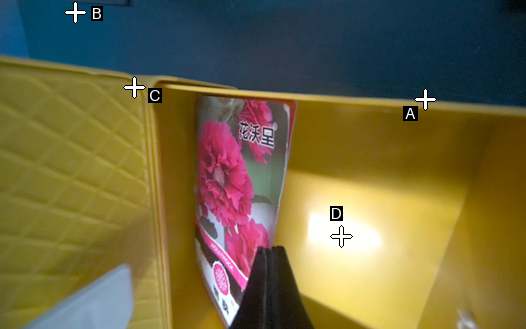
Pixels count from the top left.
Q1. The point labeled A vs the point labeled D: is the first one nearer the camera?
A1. Yes.

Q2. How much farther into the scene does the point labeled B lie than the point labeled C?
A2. About 175 millimeters.

